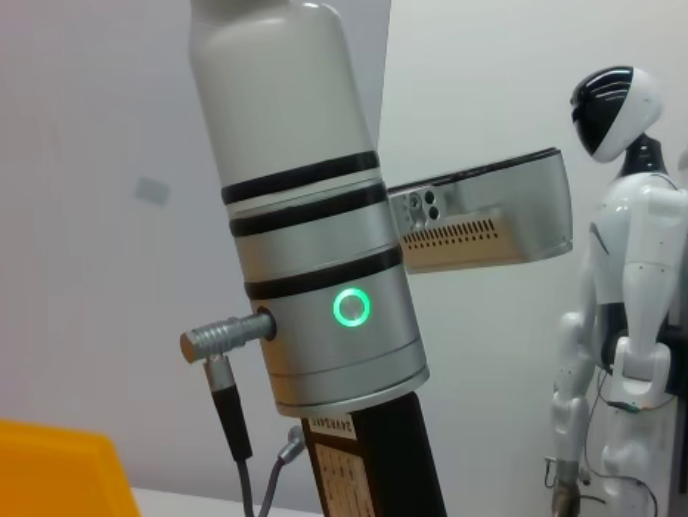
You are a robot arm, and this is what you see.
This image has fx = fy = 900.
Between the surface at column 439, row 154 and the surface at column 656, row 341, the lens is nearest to the surface at column 656, row 341.
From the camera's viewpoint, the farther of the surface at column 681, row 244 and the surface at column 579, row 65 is the surface at column 579, row 65.
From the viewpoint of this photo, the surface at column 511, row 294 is 267 cm away.
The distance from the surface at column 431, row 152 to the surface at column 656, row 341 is 106 cm.
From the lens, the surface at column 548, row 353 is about 266 cm away.
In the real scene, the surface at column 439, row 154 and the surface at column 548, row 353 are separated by 66 cm, point to point.
